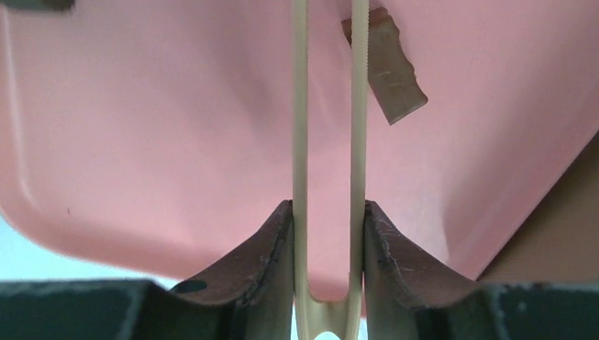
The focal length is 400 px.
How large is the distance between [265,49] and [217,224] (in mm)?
90

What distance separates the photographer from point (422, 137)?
0.521 feet

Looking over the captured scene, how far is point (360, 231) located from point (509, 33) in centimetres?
8.7

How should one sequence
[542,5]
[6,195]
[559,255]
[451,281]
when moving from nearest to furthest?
[451,281] → [542,5] → [559,255] → [6,195]

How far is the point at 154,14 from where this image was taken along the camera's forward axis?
0.138 m

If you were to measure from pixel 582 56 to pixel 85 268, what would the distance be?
0.251 meters

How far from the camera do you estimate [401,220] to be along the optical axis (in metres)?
0.185

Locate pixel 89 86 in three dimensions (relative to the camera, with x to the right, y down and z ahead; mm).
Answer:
(-79, -32, 156)

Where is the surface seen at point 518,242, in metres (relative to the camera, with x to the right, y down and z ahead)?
(0.101, 0.033, 0.173)

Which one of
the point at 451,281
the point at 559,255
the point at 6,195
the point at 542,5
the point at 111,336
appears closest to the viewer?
the point at 111,336

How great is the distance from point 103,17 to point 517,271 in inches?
7.62

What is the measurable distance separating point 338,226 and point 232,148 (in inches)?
2.48

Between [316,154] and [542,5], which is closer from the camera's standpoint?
[542,5]

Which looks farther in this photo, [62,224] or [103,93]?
[62,224]

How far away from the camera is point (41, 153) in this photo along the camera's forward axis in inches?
6.89

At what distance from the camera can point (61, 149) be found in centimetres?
17.3

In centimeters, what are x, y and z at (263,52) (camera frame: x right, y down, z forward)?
(-1.3, -4.2, 14.4)

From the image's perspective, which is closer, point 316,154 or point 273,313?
point 273,313

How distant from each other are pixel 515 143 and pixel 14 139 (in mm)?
205

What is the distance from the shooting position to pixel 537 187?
159 millimetres

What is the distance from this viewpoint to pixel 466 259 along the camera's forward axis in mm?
193

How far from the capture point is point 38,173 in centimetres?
18.1

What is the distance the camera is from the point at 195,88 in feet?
0.505
